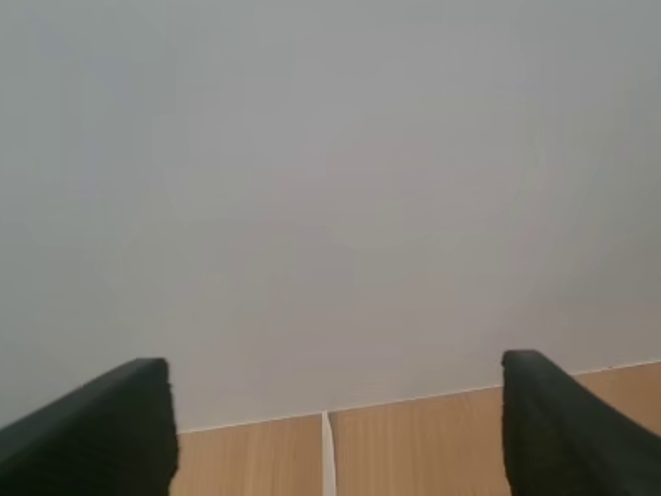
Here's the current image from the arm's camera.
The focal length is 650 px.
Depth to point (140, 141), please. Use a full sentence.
The camera is separated from point (140, 141) by 354 mm.

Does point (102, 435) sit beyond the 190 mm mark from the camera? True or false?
False.

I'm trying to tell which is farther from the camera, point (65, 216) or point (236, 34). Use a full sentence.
Out of point (65, 216) and point (236, 34), the one further from the camera is point (65, 216).

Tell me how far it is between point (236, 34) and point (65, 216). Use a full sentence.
The distance of point (236, 34) from point (65, 216) is about 164 mm.

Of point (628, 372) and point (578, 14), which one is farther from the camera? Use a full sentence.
Looking at point (578, 14) and point (628, 372), the one further back is point (628, 372).

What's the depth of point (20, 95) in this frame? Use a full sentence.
Point (20, 95) appears at a camera distance of 334 mm.

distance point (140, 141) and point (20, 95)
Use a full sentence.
As the crow flies, point (140, 141) to point (20, 95) is 58 mm.

